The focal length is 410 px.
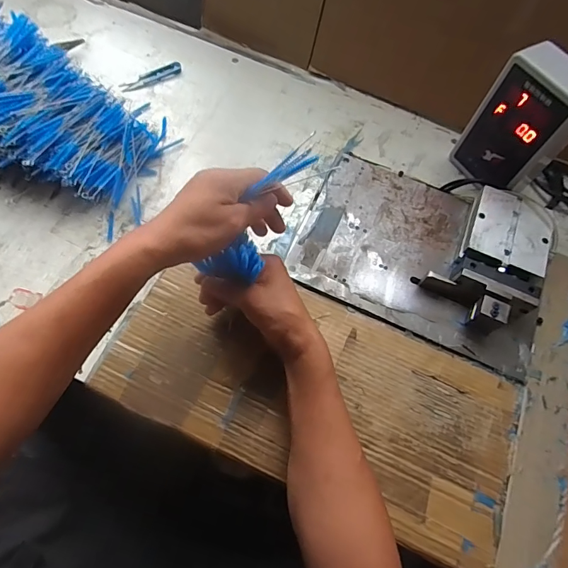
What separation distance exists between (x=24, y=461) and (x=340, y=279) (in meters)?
0.448

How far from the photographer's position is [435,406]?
47.4 centimetres

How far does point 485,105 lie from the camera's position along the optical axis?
548mm

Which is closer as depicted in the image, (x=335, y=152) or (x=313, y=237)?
(x=313, y=237)

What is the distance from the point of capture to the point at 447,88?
65.0cm

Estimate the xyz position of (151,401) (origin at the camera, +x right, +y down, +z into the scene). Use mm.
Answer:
(-146, 129, 447)

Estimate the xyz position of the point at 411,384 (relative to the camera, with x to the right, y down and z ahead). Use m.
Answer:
(0.147, 0.116, 0.478)

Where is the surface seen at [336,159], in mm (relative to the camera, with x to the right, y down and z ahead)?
(79, -190, 613)

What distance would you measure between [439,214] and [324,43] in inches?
13.92

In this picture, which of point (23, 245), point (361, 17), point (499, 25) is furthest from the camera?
point (361, 17)

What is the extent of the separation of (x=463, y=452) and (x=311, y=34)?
0.656 meters

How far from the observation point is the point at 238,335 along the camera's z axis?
476 mm

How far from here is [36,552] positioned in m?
0.451

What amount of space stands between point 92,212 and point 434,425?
0.503 meters

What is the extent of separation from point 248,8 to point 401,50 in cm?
27.8

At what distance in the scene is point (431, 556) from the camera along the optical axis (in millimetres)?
408

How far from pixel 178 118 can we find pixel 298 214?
259 millimetres

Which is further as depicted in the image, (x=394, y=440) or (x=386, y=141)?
(x=386, y=141)

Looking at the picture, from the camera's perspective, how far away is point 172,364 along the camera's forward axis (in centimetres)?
46.9

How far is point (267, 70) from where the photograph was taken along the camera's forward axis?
695 millimetres

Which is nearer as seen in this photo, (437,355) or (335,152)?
(437,355)

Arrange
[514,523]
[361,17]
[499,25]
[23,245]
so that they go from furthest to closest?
[361,17] → [499,25] → [23,245] → [514,523]

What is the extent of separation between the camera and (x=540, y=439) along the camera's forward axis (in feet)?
1.528
